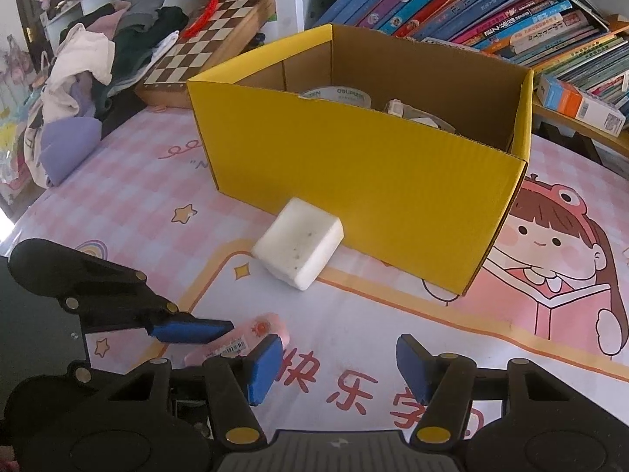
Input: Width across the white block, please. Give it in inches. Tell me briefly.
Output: Close to 1.8in.
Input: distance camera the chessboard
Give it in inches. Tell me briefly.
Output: The chessboard sits about 16.0in away.
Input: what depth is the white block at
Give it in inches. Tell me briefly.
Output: Roughly 8.4in from the viewpoint.
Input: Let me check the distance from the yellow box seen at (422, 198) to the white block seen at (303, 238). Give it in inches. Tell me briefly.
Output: roughly 3.2in
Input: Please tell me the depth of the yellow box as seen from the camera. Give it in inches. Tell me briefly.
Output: Somewhere near 7.0in.
